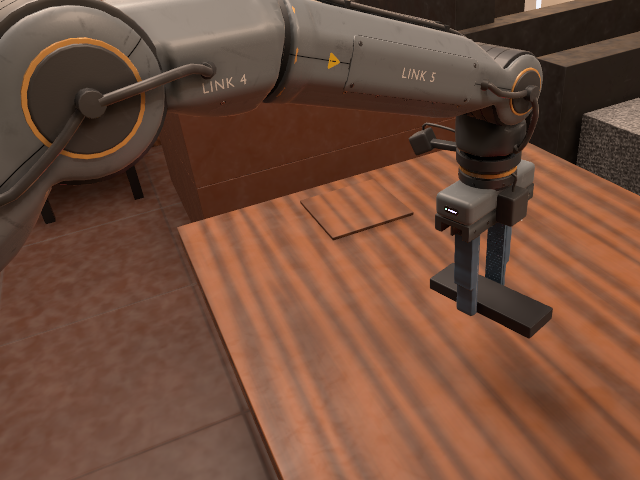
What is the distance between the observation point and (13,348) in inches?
67.45

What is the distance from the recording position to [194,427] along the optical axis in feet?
4.546

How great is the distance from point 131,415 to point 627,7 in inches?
80.82

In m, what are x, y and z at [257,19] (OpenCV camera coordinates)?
(-0.041, -0.145, 0.383)

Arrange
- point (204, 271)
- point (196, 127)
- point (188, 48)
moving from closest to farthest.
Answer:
point (188, 48)
point (204, 271)
point (196, 127)

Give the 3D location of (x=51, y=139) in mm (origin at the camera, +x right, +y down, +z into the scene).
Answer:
(-147, -55, 319)

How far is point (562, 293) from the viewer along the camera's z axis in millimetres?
927

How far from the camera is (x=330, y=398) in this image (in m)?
0.796

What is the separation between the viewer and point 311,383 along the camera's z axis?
2.702ft

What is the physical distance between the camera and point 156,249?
2.099m

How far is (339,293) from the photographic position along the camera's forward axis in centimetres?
99.1

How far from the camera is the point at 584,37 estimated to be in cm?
201.0

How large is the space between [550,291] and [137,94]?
0.786 m

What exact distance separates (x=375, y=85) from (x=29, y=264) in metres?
1.989

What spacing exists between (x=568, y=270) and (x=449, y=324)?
9.59 inches

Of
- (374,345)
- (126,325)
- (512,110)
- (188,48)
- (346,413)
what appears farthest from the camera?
(126,325)

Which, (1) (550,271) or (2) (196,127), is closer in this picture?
(1) (550,271)

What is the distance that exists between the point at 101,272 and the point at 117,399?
0.642 meters

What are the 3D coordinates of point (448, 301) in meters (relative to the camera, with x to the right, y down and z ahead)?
(0.207, 0.099, 0.942)

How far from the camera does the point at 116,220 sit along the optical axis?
7.622ft

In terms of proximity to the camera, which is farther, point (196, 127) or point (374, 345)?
point (196, 127)

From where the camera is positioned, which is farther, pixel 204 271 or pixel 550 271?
pixel 204 271

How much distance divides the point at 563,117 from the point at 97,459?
61.82 inches
